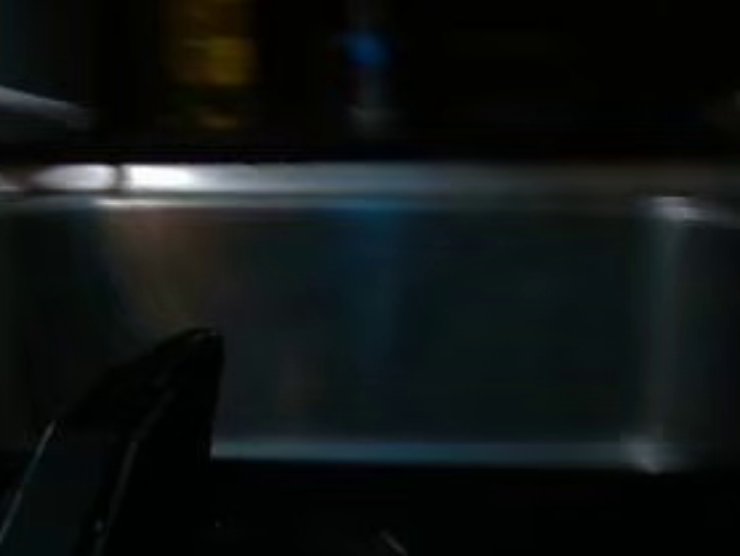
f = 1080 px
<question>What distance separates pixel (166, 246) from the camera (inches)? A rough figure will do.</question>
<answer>26 in</answer>
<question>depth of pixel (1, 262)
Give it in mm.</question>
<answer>668 mm</answer>
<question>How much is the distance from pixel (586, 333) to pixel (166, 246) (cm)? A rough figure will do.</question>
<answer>26 cm</answer>
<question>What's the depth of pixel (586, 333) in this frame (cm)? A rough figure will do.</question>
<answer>65 cm</answer>
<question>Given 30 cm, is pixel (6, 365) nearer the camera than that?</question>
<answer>no</answer>
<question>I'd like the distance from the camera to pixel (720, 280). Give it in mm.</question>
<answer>592 mm</answer>
